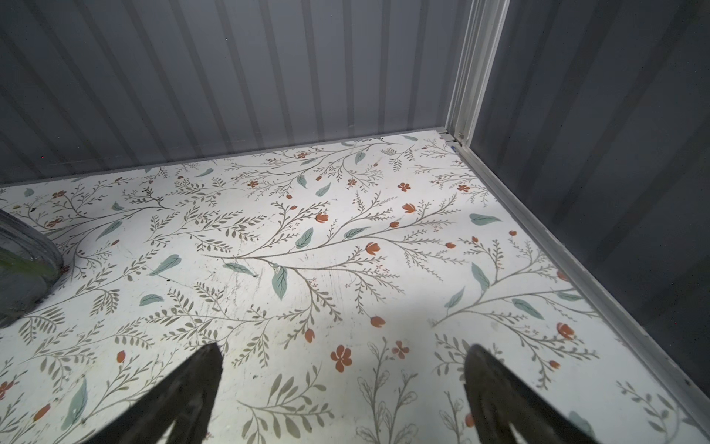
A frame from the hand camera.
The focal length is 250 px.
Query: what is distance between the spot at pixel [339, 326] and the spot at pixel [597, 427]
Use inches.
Result: about 6.8 in
Query: Is the spot at pixel [597, 427] out past 3 in from the camera? Yes or no?
Result: yes
Query: I'd like to know which is nearer the camera: the spot at pixel [189, 233] or the spot at pixel [537, 312].
Result: the spot at pixel [537, 312]
Query: What is the depth value of the spot at pixel [307, 97] (inches)?
Result: about 16.4 in
Query: what is distance of the spot at pixel [548, 350] to the camera
Use inches.
Result: about 7.2 in
Query: Need depth of the spot at pixel [603, 336] from the camera. Use inches.
Result: about 7.4 in
Query: Estimate how far from the lens the spot at pixel [339, 326] is. Use inches.
Result: about 8.2 in
